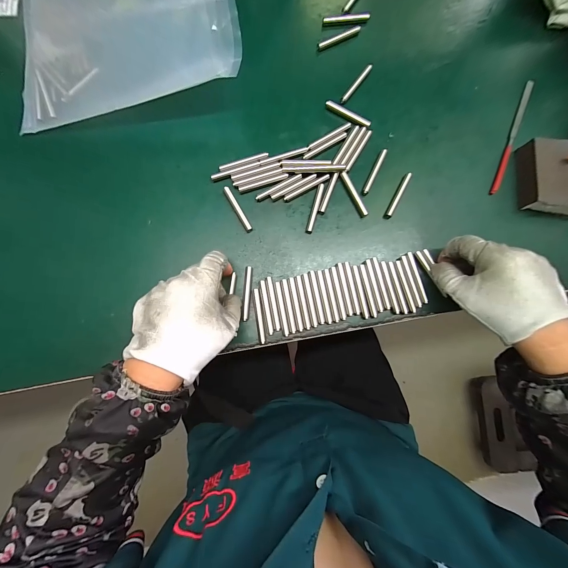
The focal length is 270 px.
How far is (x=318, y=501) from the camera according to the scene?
0.577ft

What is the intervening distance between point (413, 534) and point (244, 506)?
11.4cm

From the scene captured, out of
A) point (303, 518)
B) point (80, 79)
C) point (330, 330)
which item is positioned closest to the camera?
point (303, 518)

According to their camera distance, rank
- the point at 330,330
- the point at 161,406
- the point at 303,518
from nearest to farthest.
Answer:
1. the point at 303,518
2. the point at 161,406
3. the point at 330,330

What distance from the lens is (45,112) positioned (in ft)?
1.02

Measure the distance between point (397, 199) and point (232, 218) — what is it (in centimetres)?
18.9

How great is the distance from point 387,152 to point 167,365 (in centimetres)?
32.2

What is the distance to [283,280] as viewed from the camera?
28.9cm

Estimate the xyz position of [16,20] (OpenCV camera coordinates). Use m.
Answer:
(-0.342, -0.338, 0.340)

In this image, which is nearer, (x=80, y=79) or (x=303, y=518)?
(x=303, y=518)

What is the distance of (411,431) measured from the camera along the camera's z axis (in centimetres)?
42.7

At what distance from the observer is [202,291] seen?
22.4 centimetres

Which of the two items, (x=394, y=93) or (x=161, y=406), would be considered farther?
(x=394, y=93)

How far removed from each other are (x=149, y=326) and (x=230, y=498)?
146 mm

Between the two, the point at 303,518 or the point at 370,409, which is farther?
the point at 370,409

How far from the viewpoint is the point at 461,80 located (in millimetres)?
335

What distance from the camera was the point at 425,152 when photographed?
12.40 inches

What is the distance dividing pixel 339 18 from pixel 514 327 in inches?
16.15

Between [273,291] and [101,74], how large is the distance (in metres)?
0.33

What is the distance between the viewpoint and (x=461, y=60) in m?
0.34

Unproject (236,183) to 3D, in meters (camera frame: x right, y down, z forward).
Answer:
(-0.054, -0.114, 0.302)

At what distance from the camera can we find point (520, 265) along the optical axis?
0.22 metres

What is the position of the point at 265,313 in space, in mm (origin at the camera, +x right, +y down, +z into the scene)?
(-19, 31, 283)
